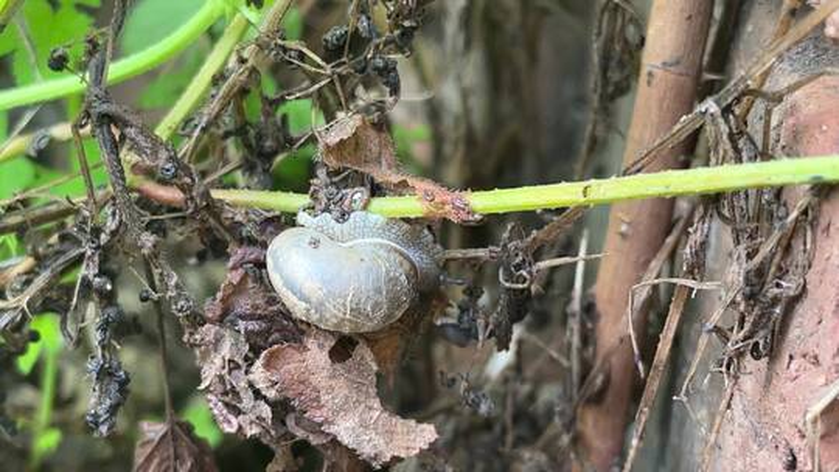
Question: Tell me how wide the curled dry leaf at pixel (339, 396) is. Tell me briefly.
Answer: Just about 1.6 centimeters.

